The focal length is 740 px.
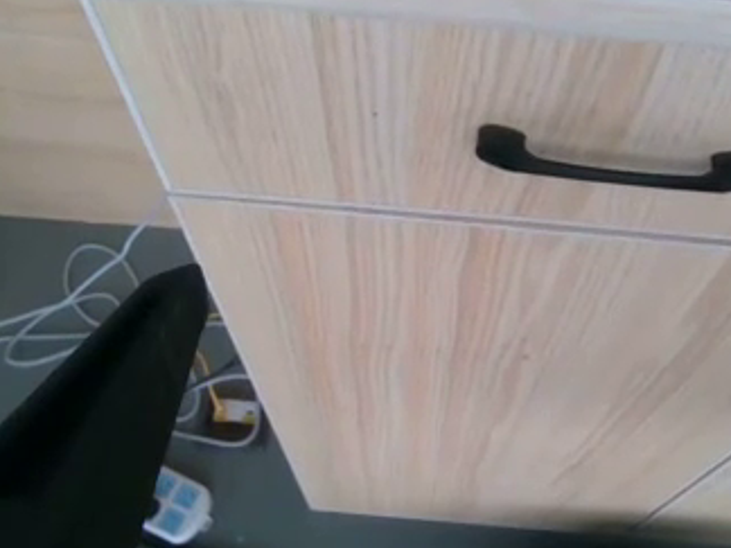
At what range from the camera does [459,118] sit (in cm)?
32.6

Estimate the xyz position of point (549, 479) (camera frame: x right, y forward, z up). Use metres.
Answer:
(0.194, 0.767, -0.217)

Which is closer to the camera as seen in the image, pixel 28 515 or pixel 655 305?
pixel 28 515

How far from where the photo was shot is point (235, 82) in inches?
12.89

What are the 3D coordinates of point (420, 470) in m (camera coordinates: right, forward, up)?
(0.059, 0.781, -0.208)

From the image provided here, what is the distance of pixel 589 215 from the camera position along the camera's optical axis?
14.68 inches

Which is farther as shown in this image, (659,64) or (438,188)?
(438,188)

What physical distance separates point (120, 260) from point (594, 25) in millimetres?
1044

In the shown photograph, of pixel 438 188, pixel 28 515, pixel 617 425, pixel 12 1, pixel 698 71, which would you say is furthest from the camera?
pixel 12 1

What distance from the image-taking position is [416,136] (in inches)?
13.38

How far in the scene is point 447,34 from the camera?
0.951 ft

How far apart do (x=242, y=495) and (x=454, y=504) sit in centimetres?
31.2

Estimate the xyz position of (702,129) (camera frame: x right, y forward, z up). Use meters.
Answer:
(0.144, 0.312, 0.062)

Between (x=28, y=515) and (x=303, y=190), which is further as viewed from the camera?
(x=303, y=190)

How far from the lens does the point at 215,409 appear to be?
1092 mm

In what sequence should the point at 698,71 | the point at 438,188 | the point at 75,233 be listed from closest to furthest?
the point at 698,71
the point at 438,188
the point at 75,233

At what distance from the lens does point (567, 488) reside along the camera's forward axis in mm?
796

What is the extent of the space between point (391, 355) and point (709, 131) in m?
0.289

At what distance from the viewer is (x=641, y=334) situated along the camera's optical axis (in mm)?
475

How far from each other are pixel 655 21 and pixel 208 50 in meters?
0.173

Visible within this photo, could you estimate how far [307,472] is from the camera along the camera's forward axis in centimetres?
82.4

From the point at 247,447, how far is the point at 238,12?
33.67 inches

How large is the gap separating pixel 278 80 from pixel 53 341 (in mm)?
952
